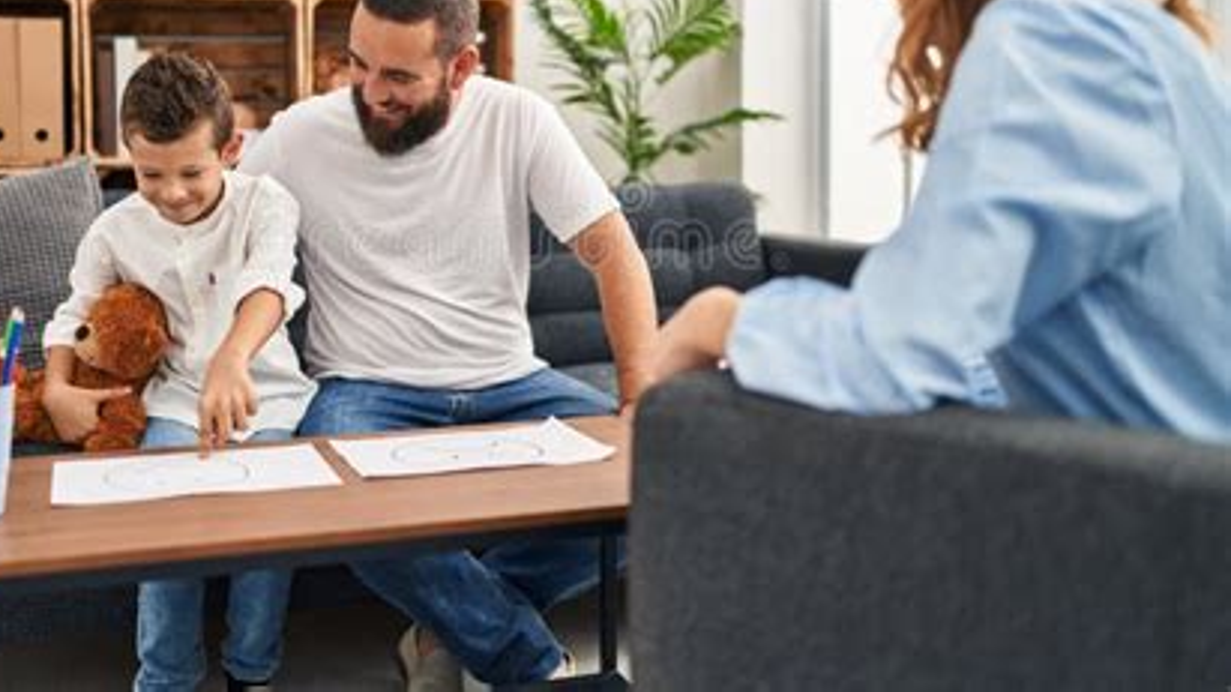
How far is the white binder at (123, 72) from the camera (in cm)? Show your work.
Endpoints: (121, 36), (125, 158)
Real span: about 31.3 cm
Apparent span = sqrt((125 - 121)^2 + (158 - 36)^2) = 122 px
Focal length: about 1320 px
Depth = focal length * real span / apparent span = 1320 * 31.3 / 122 = 338.7 cm
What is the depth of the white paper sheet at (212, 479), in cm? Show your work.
Endpoints: (50, 484), (330, 463)
Real span: about 27.6 cm
Apparent span = sqrt((330 - 50)^2 + (484 - 463)^2) = 281 px
Depth = focal length * real span / apparent span = 1320 * 27.6 / 281 = 129.7 cm
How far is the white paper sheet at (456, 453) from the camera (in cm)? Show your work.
Endpoints: (345, 462), (606, 443)
Real span: about 27.8 cm
Apparent span = sqrt((606 - 345)^2 + (462 - 443)^2) = 262 px
Depth = focal length * real span / apparent span = 1320 * 27.8 / 262 = 140.1 cm
